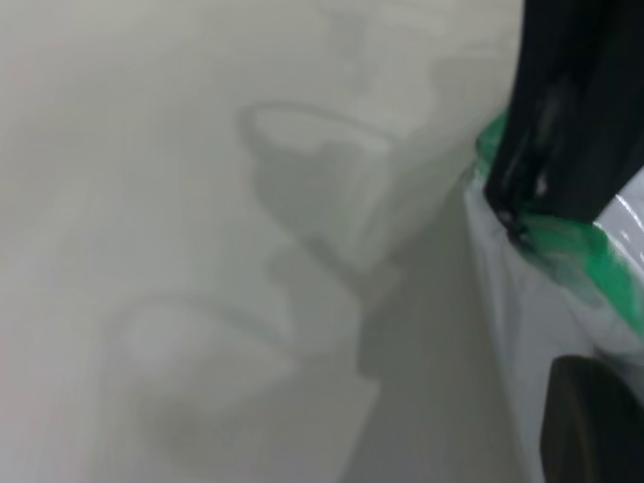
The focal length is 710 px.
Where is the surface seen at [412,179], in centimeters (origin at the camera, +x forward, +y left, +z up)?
(29.7, -3.8, 2.6)

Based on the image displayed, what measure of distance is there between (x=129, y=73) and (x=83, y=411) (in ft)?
0.504

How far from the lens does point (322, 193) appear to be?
27.8 cm

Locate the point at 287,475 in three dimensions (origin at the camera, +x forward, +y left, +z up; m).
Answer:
(0.198, 0.009, -0.065)

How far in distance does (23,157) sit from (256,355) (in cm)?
11.4

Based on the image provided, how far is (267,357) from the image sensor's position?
0.225 m

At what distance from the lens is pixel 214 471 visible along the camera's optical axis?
195 millimetres

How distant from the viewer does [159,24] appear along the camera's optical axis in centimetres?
32.2

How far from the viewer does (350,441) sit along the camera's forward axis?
211 millimetres

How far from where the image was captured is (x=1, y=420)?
0.632 ft

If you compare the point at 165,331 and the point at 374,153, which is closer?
the point at 165,331

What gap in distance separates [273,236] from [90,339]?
0.238 feet

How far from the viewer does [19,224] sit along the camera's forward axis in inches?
9.39

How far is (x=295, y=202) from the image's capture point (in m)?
0.269

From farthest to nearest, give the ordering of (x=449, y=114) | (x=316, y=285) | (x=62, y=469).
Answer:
(x=449, y=114) > (x=316, y=285) > (x=62, y=469)

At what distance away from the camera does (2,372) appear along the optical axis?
202 millimetres

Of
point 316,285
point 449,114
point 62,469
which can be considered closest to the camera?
point 62,469

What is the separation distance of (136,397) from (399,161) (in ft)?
0.495

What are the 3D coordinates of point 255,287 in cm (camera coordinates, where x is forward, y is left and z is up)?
(24.1, 2.3, -1.6)

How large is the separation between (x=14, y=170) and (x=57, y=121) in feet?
0.098

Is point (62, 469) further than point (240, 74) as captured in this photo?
No

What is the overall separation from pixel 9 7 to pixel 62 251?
0.477 feet
